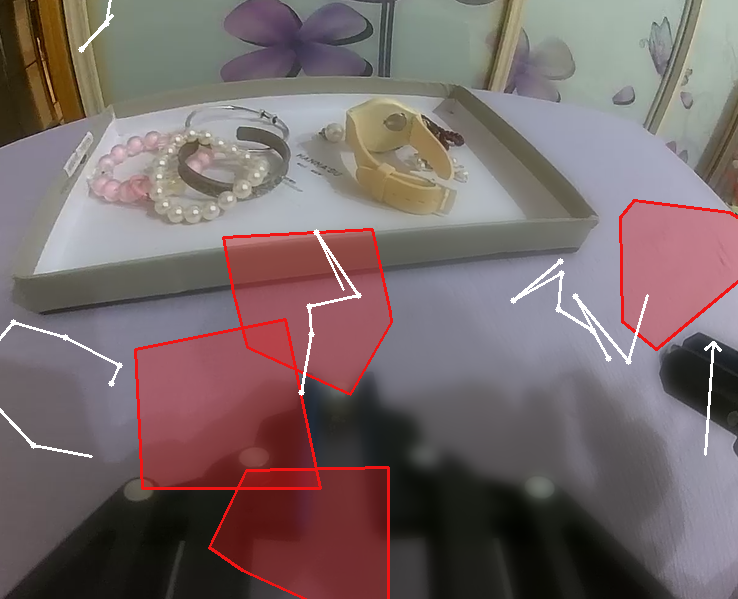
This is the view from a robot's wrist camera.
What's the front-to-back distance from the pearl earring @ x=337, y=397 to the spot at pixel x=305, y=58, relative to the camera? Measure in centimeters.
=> Roughly 45.4 centimetres.
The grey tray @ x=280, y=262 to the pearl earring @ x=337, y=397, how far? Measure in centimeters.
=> Roughly 5.9 centimetres.
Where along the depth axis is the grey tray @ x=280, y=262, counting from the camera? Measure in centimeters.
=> Roughly 14.6 centimetres.
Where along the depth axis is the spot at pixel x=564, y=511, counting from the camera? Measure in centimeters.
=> Roughly 6.0 centimetres.
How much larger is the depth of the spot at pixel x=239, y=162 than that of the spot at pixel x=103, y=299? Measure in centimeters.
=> Roughly 7.1 centimetres.
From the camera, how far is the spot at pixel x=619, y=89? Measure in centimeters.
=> Roughly 84.1 centimetres.
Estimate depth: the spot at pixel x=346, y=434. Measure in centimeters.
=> Roughly 12.1 centimetres.
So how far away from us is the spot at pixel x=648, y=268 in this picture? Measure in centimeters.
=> Roughly 21.0 centimetres.
